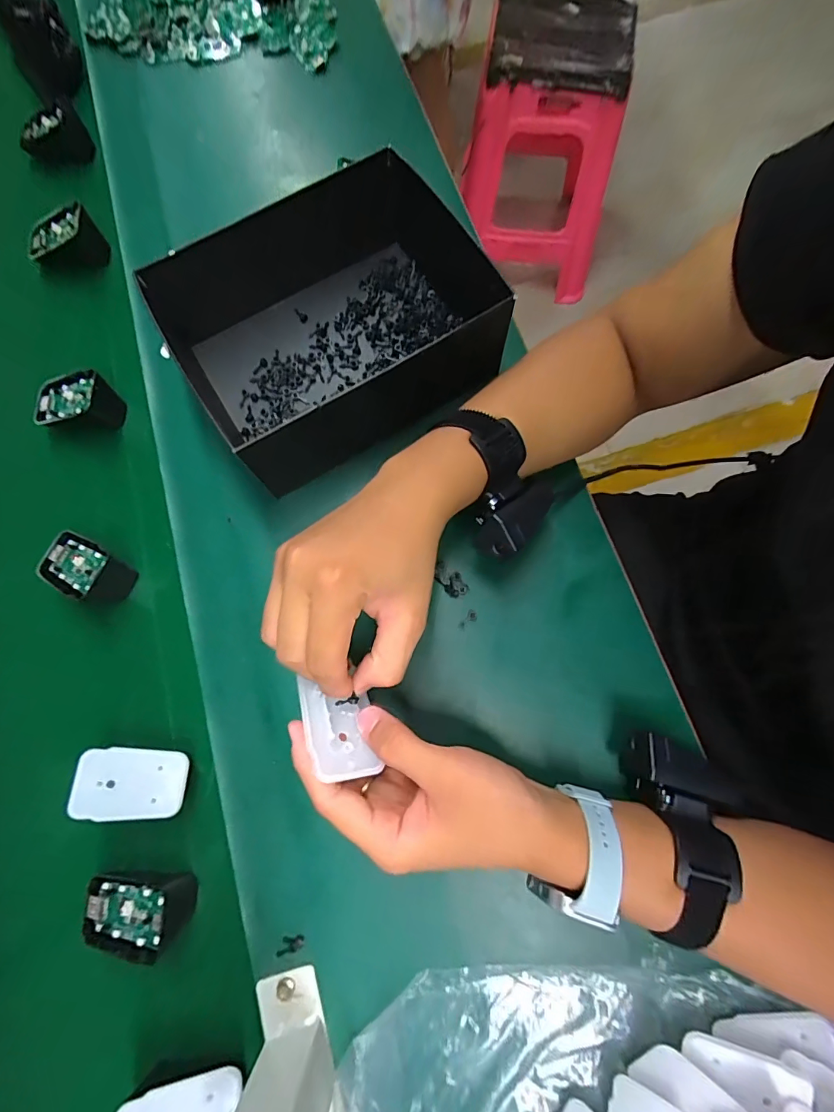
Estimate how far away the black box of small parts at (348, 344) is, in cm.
37.7
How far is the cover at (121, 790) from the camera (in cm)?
31.1
